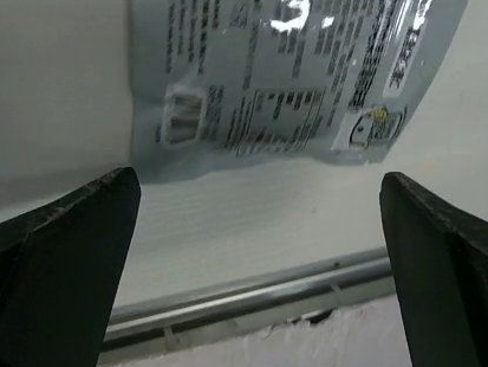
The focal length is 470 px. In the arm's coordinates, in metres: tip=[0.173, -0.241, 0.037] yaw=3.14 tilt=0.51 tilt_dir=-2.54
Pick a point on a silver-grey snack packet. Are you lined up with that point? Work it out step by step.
Silver-grey snack packet: at (291, 36)
Going straight down, the gripper lands at: (238, 152)
Error right in the image ~ 0.017 m
Error up in the image ~ 0.042 m
Image right, in the arm's axes = (cos(yaw), sin(yaw)) = (cos(3.14), sin(3.14)) = (-1.000, 0.002)
Image up, in the arm's axes = (-sin(yaw), cos(yaw)) = (-0.002, -1.000)
Move = error right * image right + error up * image up = 0.017 * (-1.000, 0.002) + 0.042 * (-0.002, -1.000) = (-0.017, -0.042) m
New position = tip + move = (0.173, -0.241) + (-0.017, -0.042) = (0.156, -0.283) m
Length of the move = sqrt((-0.017)**2 + (-0.042)**2) = 0.045 m
Lined up (within 0.02 m)? 0.045 >= 0.02, so no
